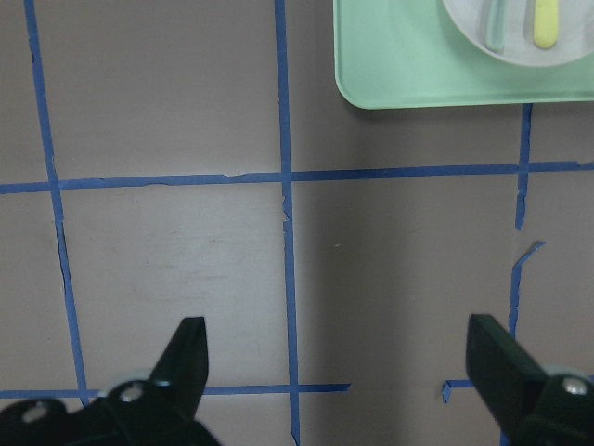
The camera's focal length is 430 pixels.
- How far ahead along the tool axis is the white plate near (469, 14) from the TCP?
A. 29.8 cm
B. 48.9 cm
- A
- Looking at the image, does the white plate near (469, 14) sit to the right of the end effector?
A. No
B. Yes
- B
